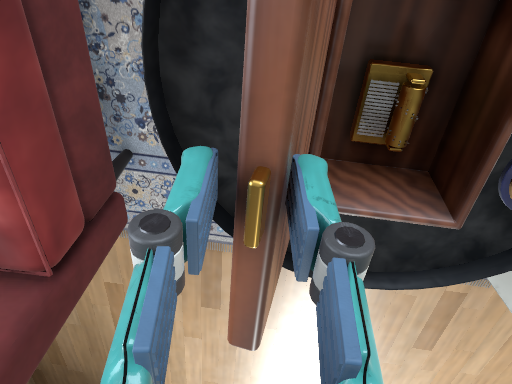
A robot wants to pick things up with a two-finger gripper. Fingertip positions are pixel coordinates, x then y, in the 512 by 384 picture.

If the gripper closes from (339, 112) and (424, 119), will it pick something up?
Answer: Yes

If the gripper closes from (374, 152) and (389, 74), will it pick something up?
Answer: No

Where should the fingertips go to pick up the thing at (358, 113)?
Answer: [[345, 99], [424, 110]]

